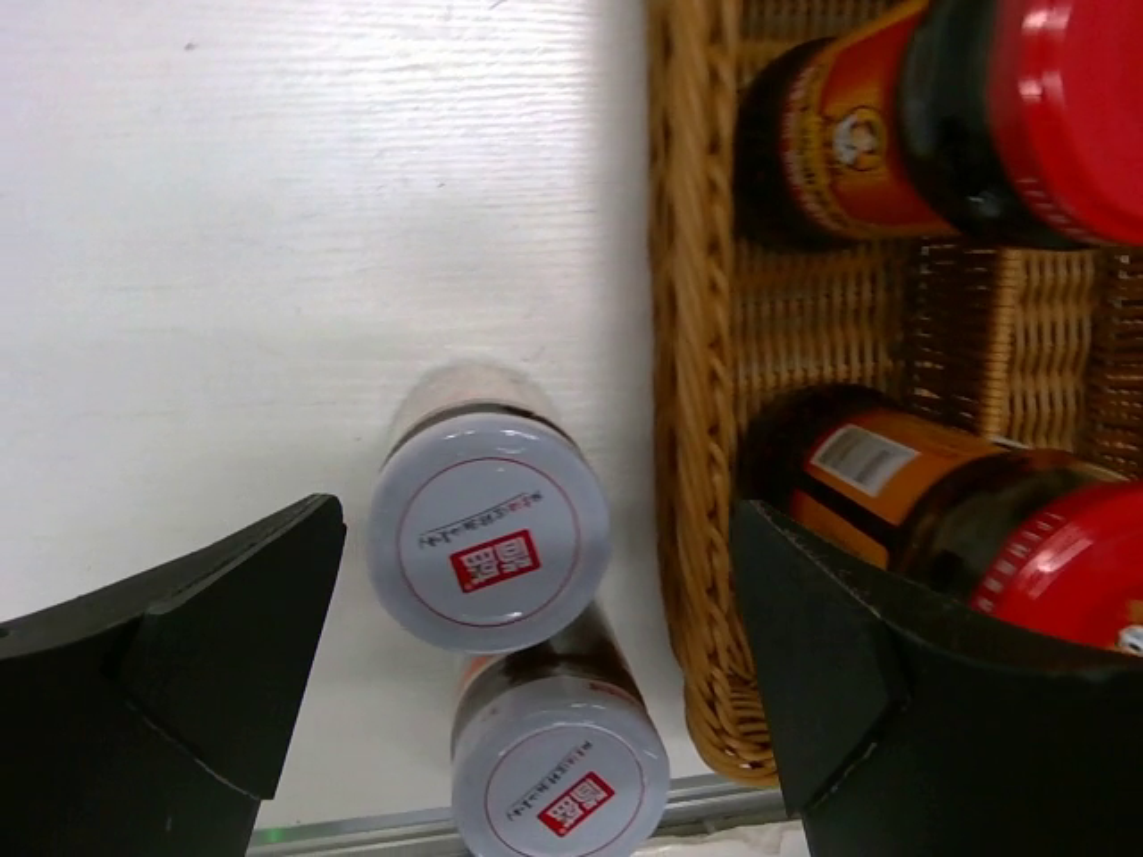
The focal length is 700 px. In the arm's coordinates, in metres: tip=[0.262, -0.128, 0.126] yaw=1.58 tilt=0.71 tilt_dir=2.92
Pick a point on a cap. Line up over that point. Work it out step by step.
Cap: at (490, 525)
Going straight down, the gripper lands at: (521, 489)
Error right in the image ≈ -0.007 m
Error up in the image ≈ -0.009 m
Image right, in the arm's axes = (cos(yaw), sin(yaw)) = (cos(1.58), sin(1.58)) = (-0.009, 1.000)
Image up, in the arm's axes = (-sin(yaw), cos(yaw)) = (-1.000, -0.009)
Move = error right × image right + error up × image up = -0.007 × (-0.009, 1.000) + (-0.009) × (-1.000, -0.009) = (0.009, -0.007) m
Target = tip + move = (0.262, -0.128) + (0.009, -0.007) = (0.271, -0.135) m
Distance to move = √(0.009² + (-0.007)²) = 0.011 m
Lined up already (within 0.02 m)? 0.011 < 0.02, so yes
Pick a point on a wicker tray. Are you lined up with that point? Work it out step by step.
Wicker tray: at (993, 356)
Going straight down, the gripper lands at: (521, 489)
Error right in the image ≈ 0.153 m
Error up in the image ≈ 0.027 m
Image right, in the arm's axes = (cos(yaw), sin(yaw)) = (cos(1.58), sin(1.58)) = (-0.009, 1.000)
Image up, in the arm's axes = (-sin(yaw), cos(yaw)) = (-1.000, -0.009)
Move = error right × image right + error up × image up = 0.153 × (-0.009, 1.000) + 0.027 × (-1.000, -0.009) = (-0.028, 0.153) m
Target = tip + move = (0.262, -0.128) + (-0.028, 0.153) = (0.234, 0.025) m
Distance to move = √((-0.028)² + 0.153²) = 0.156 m
Lined up (within 0.02 m)? 0.156 ≥ 0.02, so no
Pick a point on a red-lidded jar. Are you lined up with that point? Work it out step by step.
Red-lidded jar: at (986, 116)
Going straight down, the gripper lands at: (521, 489)
Error right in the image ≈ 0.079 m
Error up in the image ≈ 0.077 m
Image right, in the arm's axes = (cos(yaw), sin(yaw)) = (cos(1.58), sin(1.58)) = (-0.009, 1.000)
Image up, in the arm's axes = (-sin(yaw), cos(yaw)) = (-1.000, -0.009)
Move = error right × image right + error up × image up = 0.079 × (-0.009, 1.000) + 0.077 × (-1.000, -0.009) = (-0.078, 0.078) m
Target = tip + move = (0.262, -0.128) + (-0.078, 0.078) = (0.184, -0.050) m
Distance to move = √((-0.078)² + 0.078²) = 0.110 m
Lined up (within 0.02 m)? 0.110 ≥ 0.02, so no
